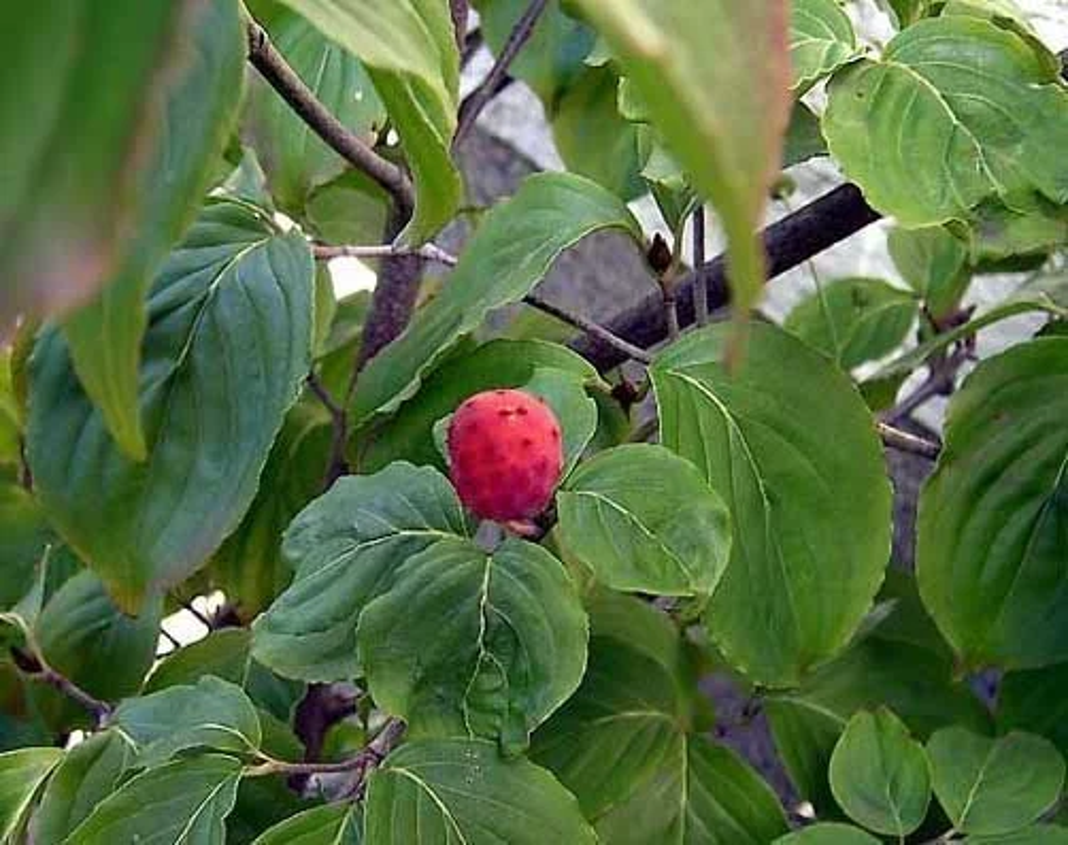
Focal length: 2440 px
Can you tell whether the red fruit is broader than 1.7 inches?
no
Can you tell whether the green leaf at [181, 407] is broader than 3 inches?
no
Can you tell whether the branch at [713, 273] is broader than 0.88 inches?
no
